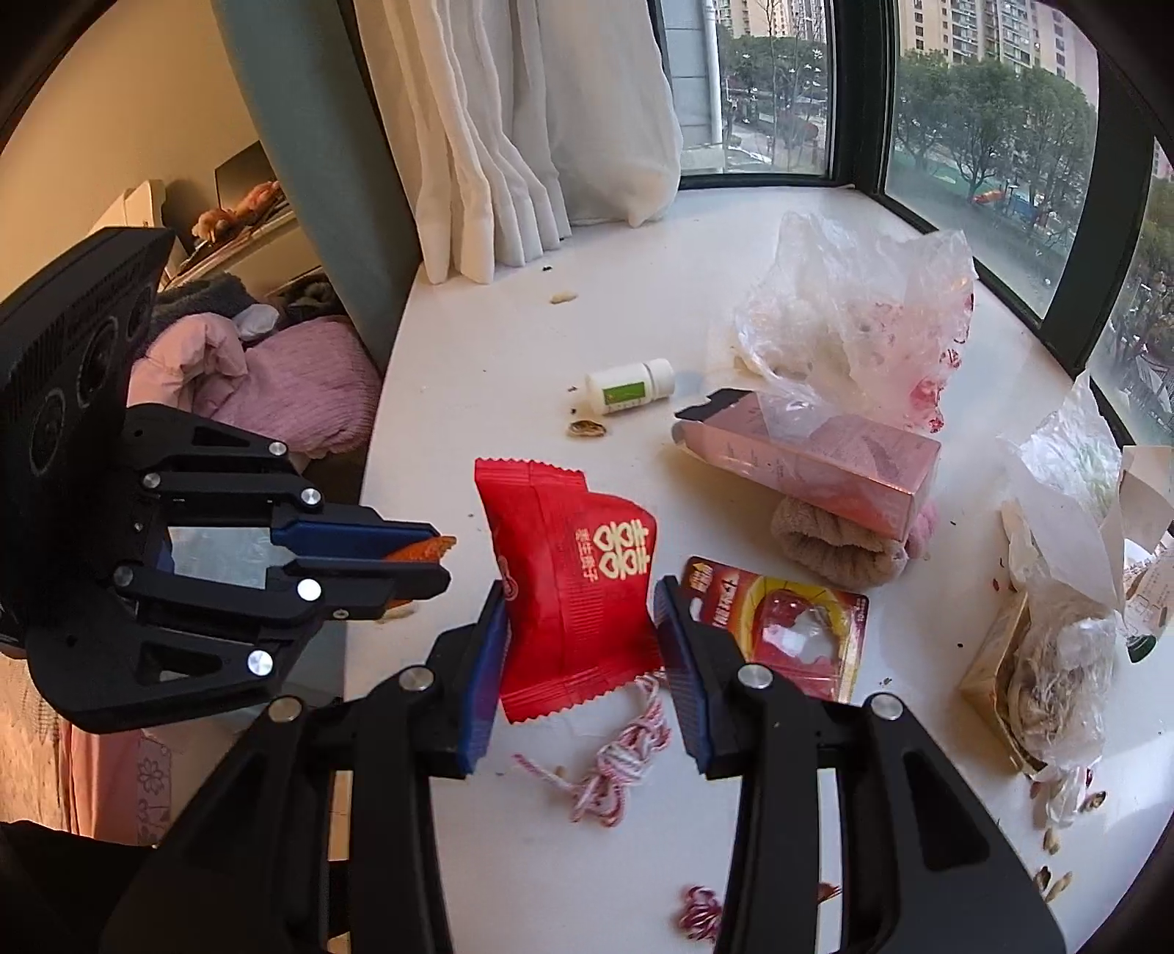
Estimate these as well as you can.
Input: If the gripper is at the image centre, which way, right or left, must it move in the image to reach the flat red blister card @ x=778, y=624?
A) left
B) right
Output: B) right
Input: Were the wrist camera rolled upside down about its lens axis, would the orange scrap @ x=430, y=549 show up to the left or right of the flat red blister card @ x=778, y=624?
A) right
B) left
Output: A) right
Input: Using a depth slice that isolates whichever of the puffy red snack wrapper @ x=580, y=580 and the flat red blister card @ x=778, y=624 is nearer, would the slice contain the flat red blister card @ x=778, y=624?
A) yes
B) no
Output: B) no
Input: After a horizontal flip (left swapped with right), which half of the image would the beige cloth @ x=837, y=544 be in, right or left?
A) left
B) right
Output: A) left
